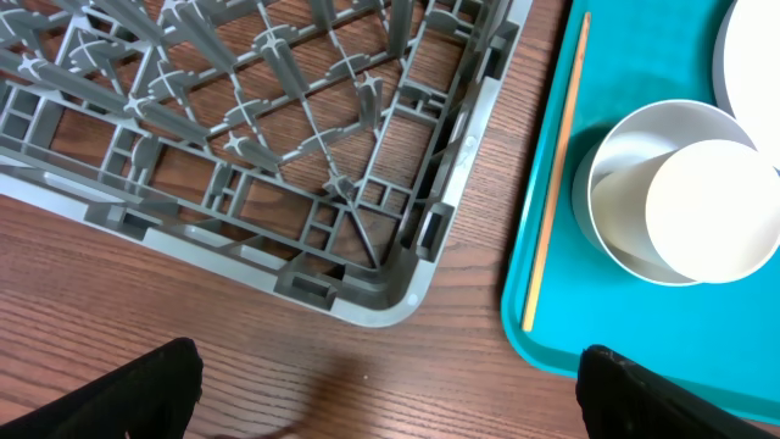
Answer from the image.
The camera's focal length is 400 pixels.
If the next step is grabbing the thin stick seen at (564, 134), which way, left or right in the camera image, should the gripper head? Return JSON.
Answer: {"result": "right"}
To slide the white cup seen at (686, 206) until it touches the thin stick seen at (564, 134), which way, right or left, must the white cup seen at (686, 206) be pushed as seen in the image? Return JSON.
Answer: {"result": "left"}
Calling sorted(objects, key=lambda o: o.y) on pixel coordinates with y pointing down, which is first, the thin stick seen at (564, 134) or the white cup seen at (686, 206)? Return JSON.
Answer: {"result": "the thin stick"}
